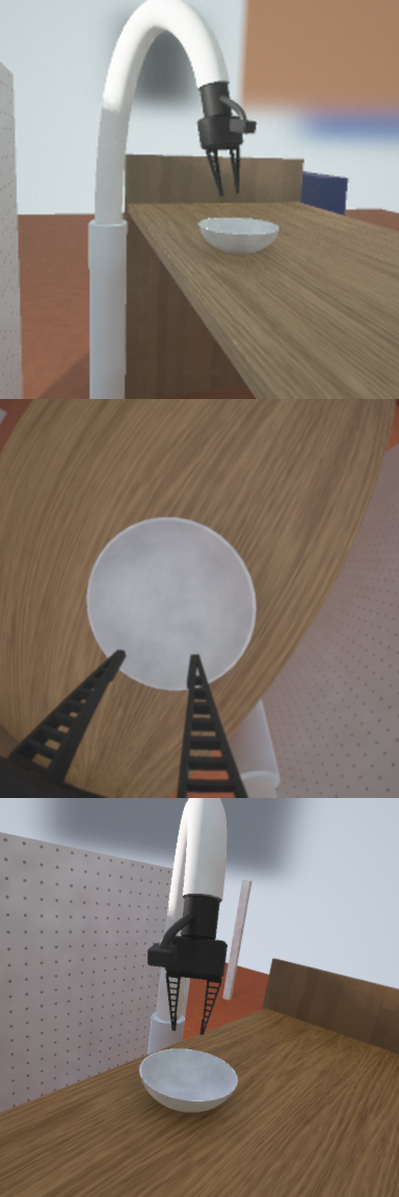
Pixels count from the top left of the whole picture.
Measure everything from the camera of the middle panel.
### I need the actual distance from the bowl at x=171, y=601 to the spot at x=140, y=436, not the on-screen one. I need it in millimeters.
221mm

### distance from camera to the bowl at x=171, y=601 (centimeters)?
Roughly 24.3cm.

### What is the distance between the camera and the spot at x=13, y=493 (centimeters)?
About 25.6cm from the camera.

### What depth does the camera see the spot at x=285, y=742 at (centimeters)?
I'd estimate 59.5cm.

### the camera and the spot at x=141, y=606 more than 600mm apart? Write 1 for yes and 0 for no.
0

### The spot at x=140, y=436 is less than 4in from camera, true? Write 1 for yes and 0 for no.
0

